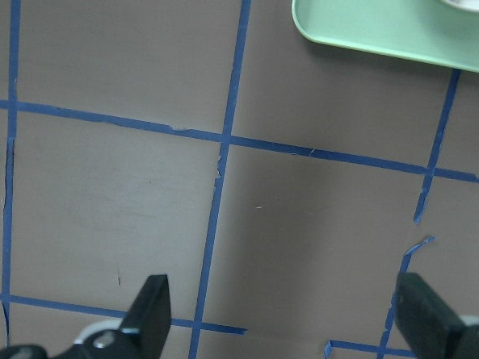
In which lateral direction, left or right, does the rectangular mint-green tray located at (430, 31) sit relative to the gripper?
Right.
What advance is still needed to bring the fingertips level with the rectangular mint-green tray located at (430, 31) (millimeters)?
~281mm.
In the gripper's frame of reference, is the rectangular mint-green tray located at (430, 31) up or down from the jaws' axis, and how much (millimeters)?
Up: 155mm.
